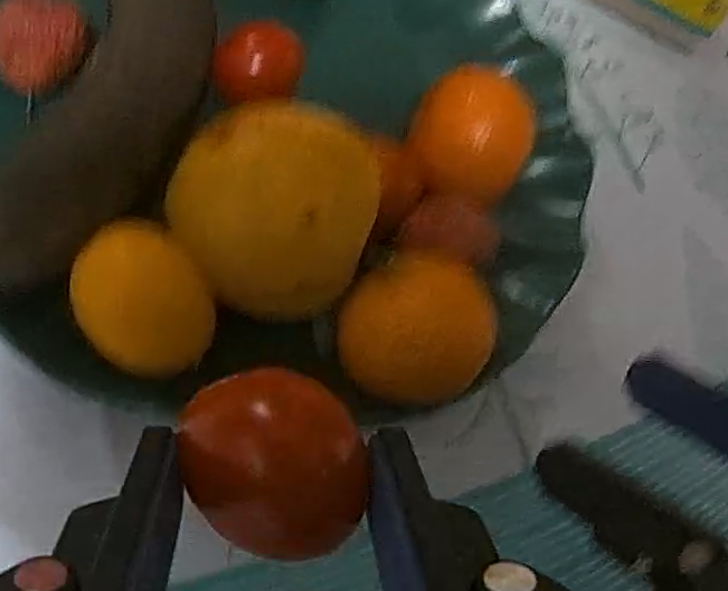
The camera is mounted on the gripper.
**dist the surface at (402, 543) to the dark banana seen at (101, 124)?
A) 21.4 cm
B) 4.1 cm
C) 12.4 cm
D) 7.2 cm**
C) 12.4 cm

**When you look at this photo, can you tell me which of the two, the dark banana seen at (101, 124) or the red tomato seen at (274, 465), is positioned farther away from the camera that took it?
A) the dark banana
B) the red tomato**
A) the dark banana

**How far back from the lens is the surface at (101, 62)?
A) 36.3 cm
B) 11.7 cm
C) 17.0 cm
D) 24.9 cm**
C) 17.0 cm

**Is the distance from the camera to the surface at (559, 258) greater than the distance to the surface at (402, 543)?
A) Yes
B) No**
A) Yes

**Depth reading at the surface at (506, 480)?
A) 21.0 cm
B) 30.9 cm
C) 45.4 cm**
A) 21.0 cm

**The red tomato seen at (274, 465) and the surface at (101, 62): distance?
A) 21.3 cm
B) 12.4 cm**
B) 12.4 cm

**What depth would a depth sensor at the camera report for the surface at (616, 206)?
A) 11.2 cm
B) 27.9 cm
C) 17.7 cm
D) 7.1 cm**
B) 27.9 cm

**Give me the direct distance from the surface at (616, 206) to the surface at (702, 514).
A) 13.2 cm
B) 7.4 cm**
A) 13.2 cm

